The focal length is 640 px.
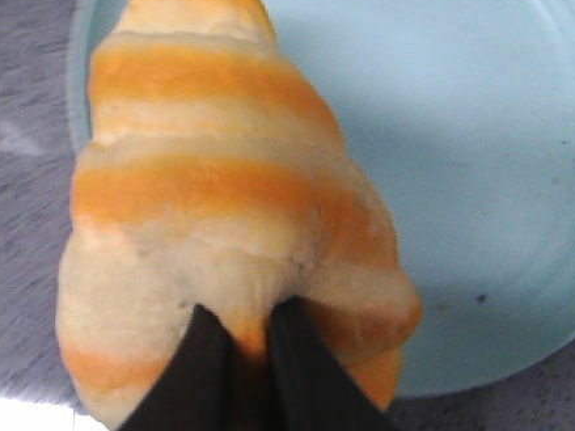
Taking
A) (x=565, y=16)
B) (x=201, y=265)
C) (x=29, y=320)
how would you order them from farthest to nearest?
(x=565, y=16)
(x=29, y=320)
(x=201, y=265)

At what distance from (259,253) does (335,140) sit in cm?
3.9

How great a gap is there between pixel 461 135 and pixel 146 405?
19.4 centimetres

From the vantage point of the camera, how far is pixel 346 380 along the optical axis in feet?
0.29

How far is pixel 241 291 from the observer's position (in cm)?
10.6

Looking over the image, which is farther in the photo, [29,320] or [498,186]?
[498,186]

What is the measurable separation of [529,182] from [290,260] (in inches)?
6.37

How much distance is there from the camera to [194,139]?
4.71 inches

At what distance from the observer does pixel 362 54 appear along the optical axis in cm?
24.7

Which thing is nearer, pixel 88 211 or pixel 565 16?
pixel 88 211

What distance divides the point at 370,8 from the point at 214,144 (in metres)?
0.15

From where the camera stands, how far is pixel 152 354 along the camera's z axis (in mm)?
114

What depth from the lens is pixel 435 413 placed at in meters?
0.23

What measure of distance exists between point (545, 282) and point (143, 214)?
0.555ft

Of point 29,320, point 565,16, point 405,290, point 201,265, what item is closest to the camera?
point 201,265

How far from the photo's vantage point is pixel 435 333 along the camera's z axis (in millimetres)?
232

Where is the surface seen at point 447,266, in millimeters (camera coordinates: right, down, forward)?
(58, 18, 240)

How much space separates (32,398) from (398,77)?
17.6 cm

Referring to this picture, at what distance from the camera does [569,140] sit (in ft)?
0.81

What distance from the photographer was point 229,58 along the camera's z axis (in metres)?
0.13

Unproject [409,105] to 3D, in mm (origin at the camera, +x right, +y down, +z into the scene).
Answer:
(47, -42, 247)

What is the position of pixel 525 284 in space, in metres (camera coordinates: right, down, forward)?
(0.085, 0.024, 0.237)

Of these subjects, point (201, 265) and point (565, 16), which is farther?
point (565, 16)
